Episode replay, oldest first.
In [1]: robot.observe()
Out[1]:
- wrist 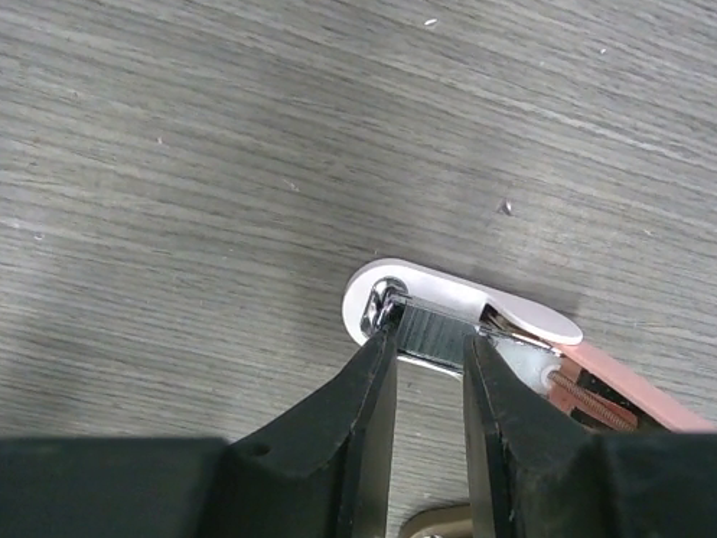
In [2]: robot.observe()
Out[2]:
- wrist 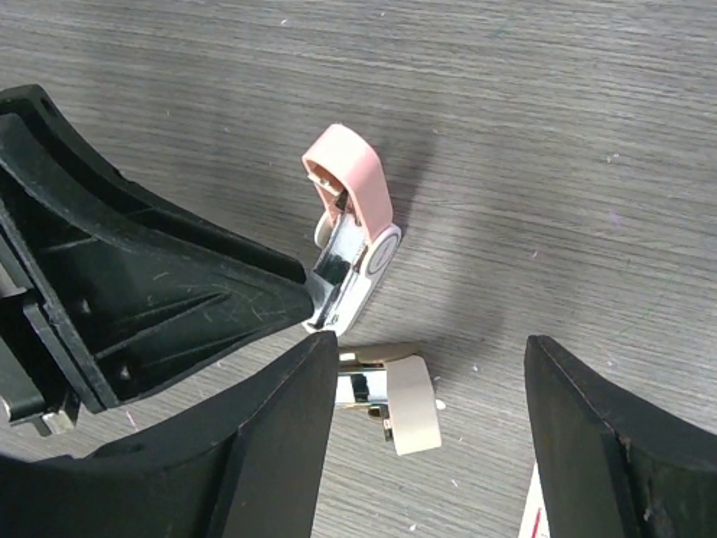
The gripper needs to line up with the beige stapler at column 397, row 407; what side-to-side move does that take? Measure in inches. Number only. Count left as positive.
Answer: +0.4
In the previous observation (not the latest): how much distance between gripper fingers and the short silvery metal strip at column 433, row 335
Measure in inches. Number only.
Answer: 0.6
